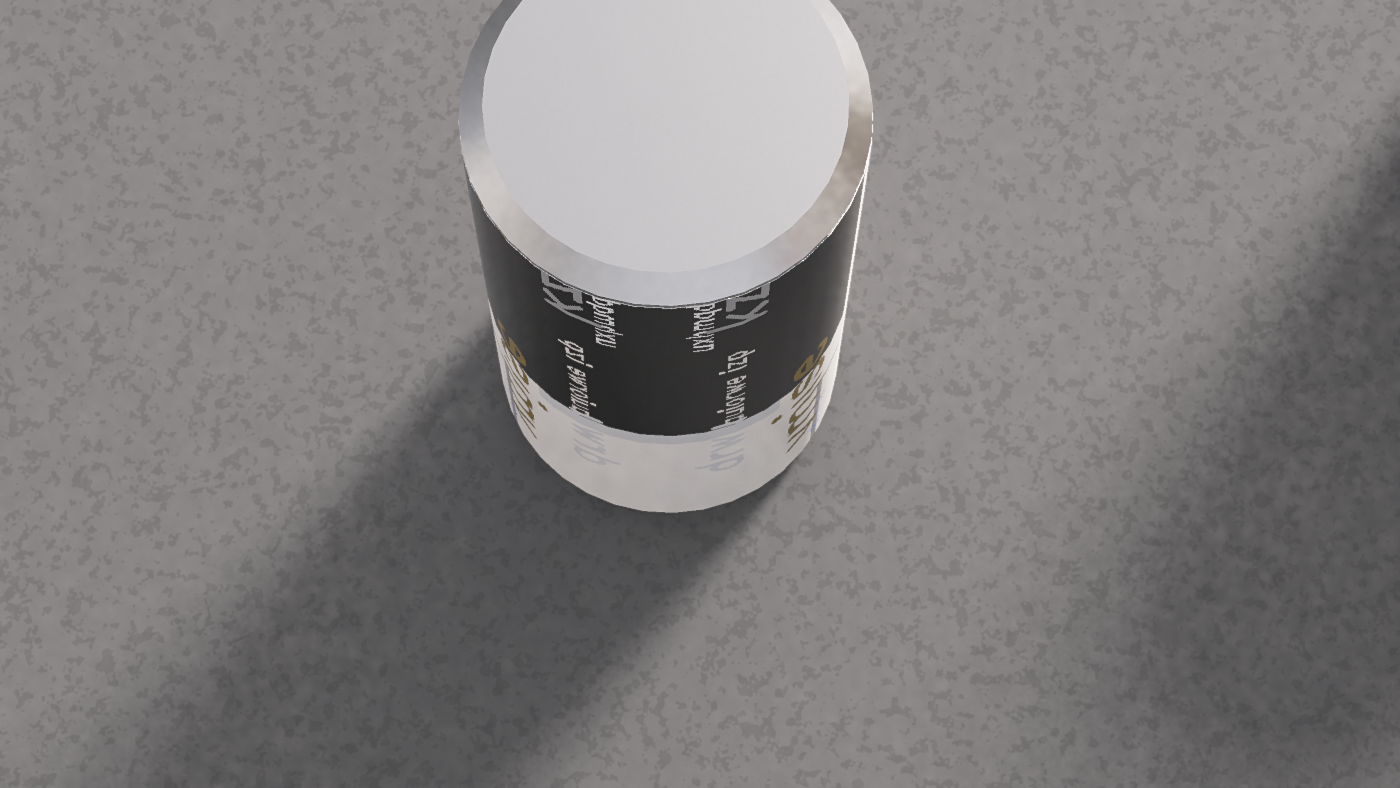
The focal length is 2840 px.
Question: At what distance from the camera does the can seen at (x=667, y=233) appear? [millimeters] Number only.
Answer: 442

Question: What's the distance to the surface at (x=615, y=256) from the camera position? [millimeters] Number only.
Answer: 440

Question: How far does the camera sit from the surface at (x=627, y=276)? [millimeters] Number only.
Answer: 440

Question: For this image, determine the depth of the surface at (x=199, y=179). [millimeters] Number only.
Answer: 576

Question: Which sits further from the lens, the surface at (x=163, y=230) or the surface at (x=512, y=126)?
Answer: surface at (x=163, y=230)

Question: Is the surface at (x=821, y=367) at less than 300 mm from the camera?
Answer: no

